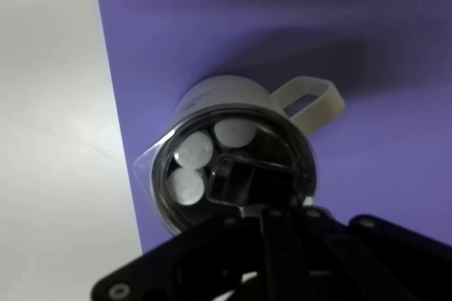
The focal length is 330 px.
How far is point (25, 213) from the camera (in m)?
0.289
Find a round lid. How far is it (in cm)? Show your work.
Position in the image: (194, 151)
Edge pixels: (183, 167), (208, 135)
Apparent size = sqrt((208 - 183)**2 + (167 - 135)**2) = 41 px
Real size ~ 2.2 cm
Distance = focal length * real size / apparent size = 330 * 2.2 / 41 = 17.7 cm
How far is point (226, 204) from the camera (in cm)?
18.1
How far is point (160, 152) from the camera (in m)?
0.163
